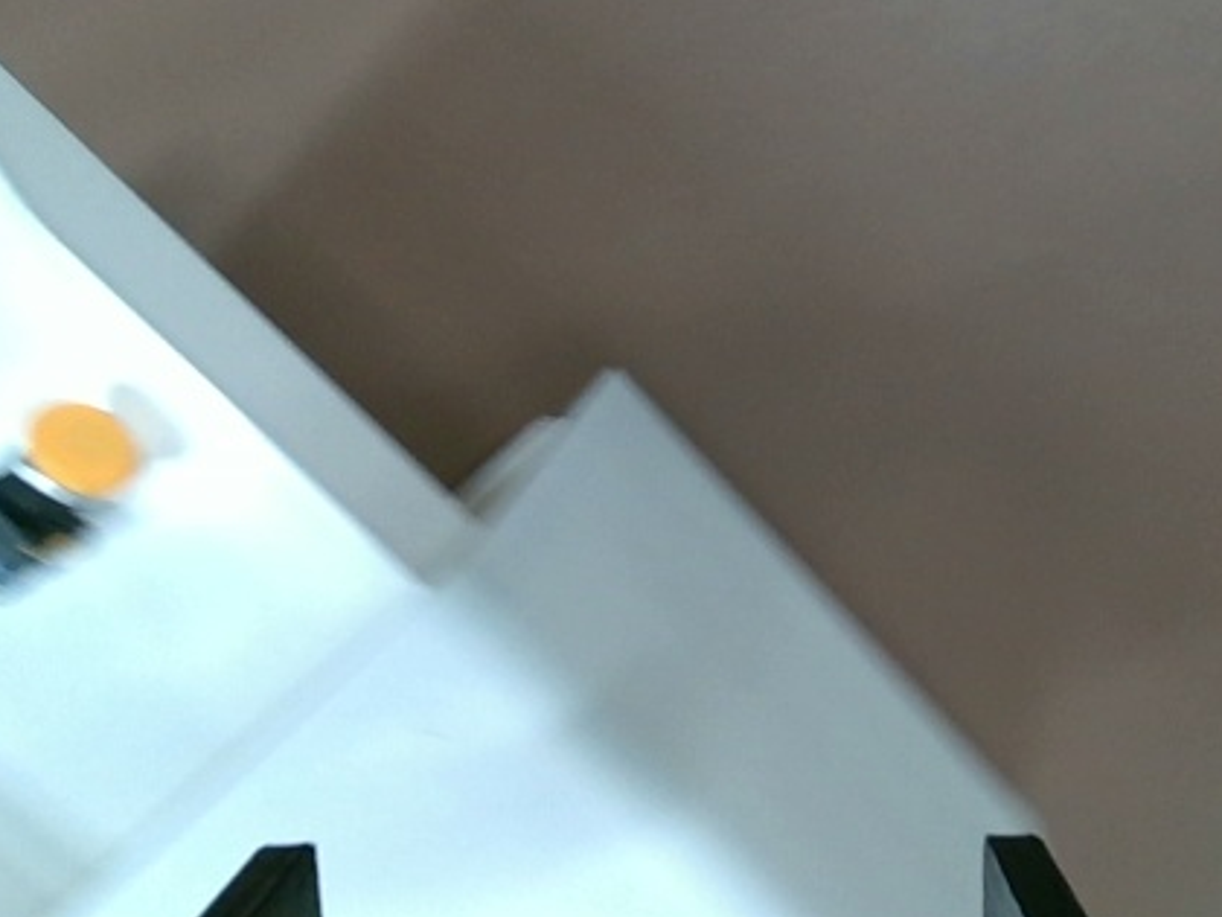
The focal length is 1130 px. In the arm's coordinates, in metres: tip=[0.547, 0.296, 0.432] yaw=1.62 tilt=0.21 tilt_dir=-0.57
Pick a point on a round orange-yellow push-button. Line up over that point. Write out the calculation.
Round orange-yellow push-button: pixel (82, 446)
Spot straight below the gripper: (798, 330)
Gap right in the picture ~ -0.229 m
Gap up in the picture ~ 0.000 m
Picture right, in the arm's axes = (cos(yaw), sin(yaw)) = (cos(1.62), sin(1.62)) = (-0.049, 0.999)
Picture up, in the arm's axes = (-sin(yaw), cos(yaw)) = (-0.999, -0.049)
Move = gap right * picture right + gap up * picture up = -0.229 * (-0.049, 0.999) + 0.000 * (-0.999, -0.049) = (0.011, -0.229) m
New position = tip + move = (0.547, 0.296) + (0.011, -0.229) = (0.558, 0.067) m
Length of the move = sqrt(0.011**2 + (-0.229)**2) = 0.229 m
Already lined up (within 0.02 m)? 0.229 >= 0.02, so no
